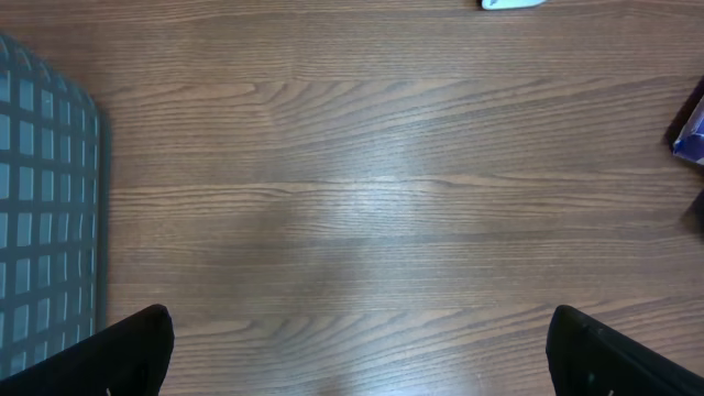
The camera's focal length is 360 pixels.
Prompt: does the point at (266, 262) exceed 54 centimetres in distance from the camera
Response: No

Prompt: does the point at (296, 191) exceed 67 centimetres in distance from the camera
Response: No

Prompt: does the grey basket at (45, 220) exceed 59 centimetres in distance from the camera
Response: No

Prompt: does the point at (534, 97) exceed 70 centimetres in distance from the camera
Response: No

